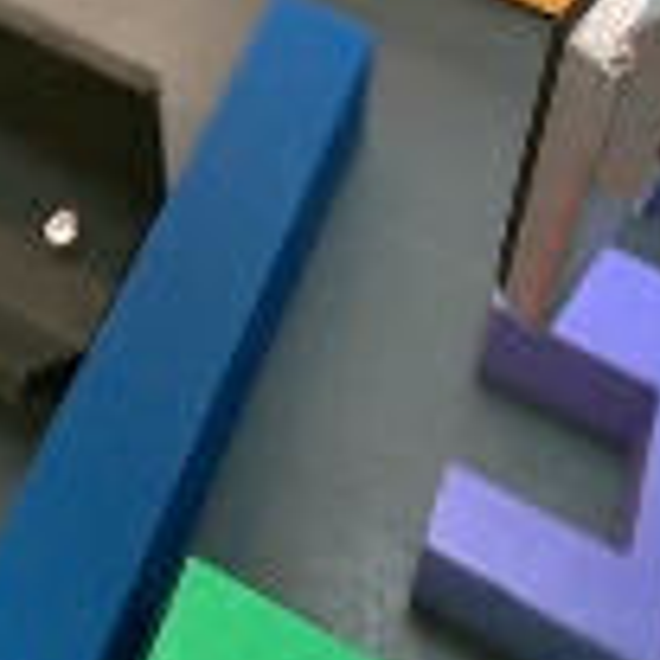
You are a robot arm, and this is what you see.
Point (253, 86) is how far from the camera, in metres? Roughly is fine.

Roughly 0.32 metres.

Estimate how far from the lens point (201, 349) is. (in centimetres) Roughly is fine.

I'd say 29 centimetres.

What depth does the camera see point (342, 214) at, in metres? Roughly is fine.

Maybe 0.35 metres.

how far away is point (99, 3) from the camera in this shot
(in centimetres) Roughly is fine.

Point (99, 3) sits about 38 centimetres away.

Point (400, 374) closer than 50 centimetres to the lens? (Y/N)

Y

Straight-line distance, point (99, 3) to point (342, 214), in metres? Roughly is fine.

It comes to 0.12 metres.

